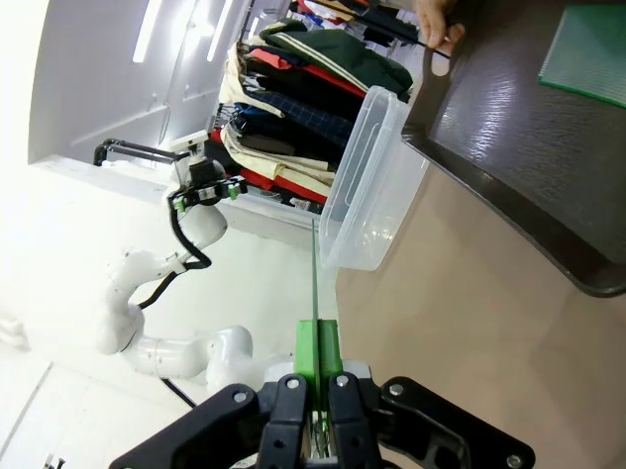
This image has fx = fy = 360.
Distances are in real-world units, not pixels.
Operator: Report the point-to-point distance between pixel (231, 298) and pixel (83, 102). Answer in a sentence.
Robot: Taking depth into account, pixel (231, 298) and pixel (83, 102) are 1.76 meters apart.
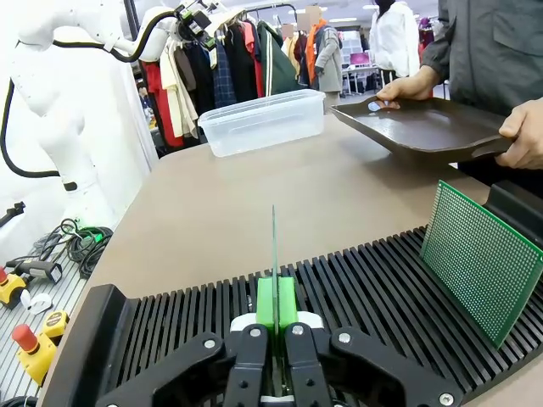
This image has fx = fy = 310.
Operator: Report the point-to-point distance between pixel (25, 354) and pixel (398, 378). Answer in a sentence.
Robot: Taking depth into account, pixel (25, 354) and pixel (398, 378) are 0.53 meters apart.
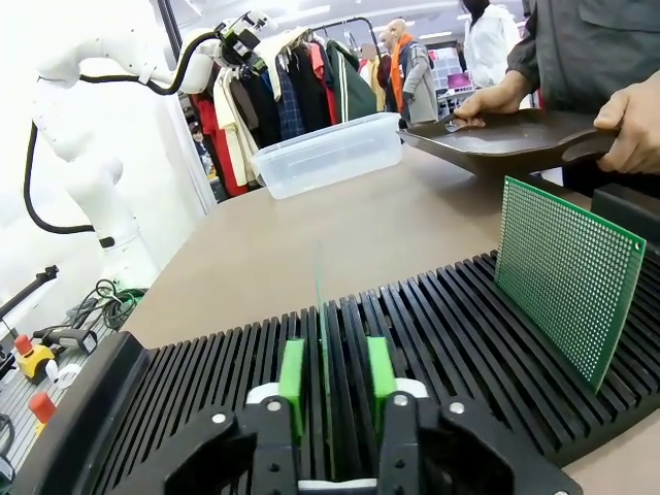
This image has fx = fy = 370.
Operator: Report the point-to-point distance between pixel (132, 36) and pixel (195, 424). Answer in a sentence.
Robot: Taking depth into account, pixel (132, 36) and pixel (195, 424) are 0.98 meters apart.
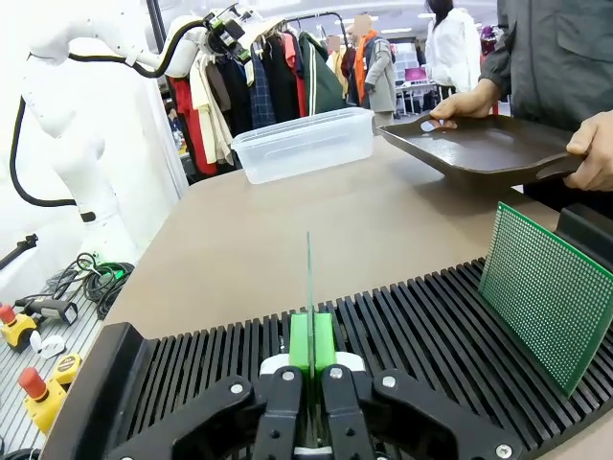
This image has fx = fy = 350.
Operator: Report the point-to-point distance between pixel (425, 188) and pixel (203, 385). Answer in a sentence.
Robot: Taking depth into account, pixel (425, 188) and pixel (203, 385) are 0.45 meters apart.
